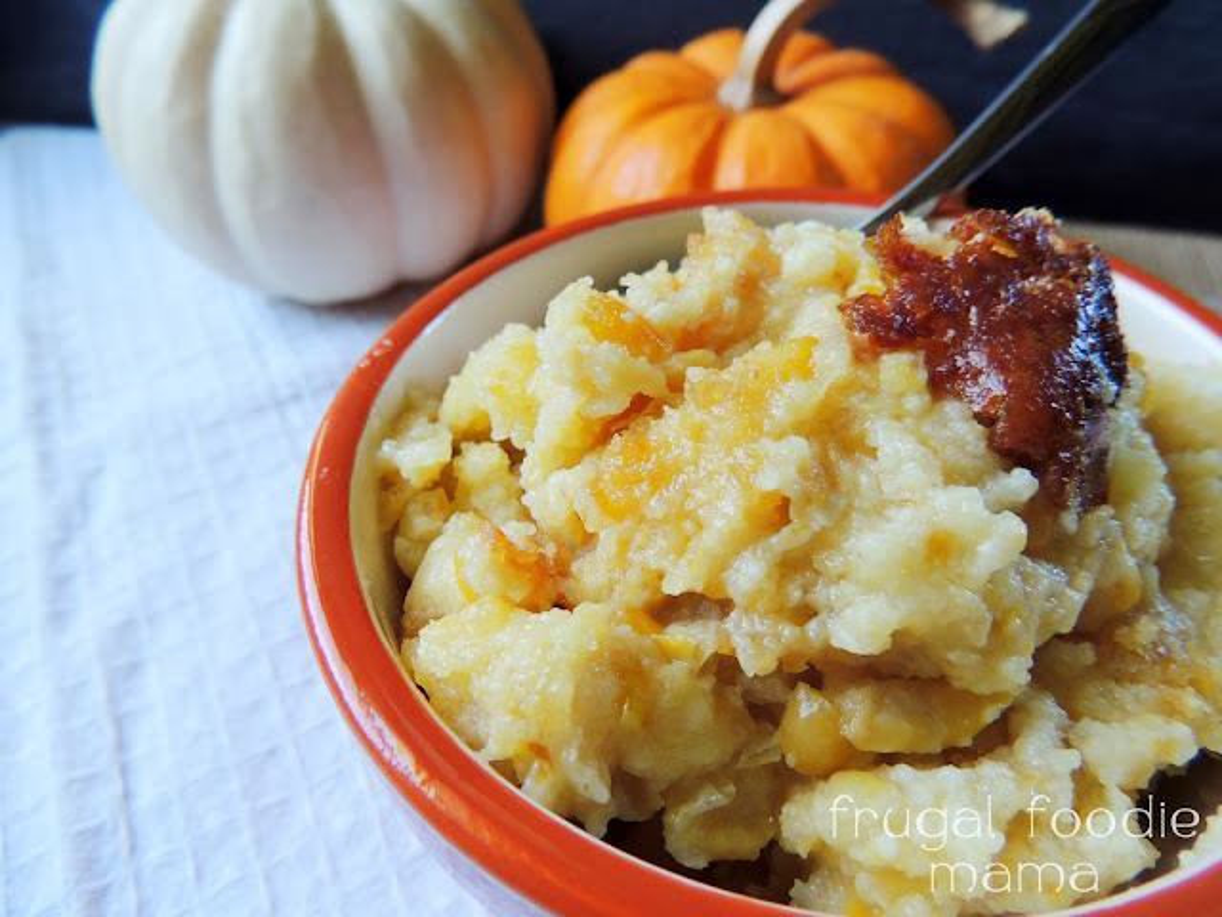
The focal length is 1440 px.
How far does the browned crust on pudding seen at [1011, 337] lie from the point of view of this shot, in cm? 17.1 cm.
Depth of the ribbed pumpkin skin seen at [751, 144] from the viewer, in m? 0.267 m.
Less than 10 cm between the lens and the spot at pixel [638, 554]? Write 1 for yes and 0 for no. 0
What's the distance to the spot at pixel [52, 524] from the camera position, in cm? 23.6 cm.
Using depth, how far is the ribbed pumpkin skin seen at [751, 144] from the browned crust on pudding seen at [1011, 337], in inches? 4.2 in.
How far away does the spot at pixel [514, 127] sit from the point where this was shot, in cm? 27.9 cm.
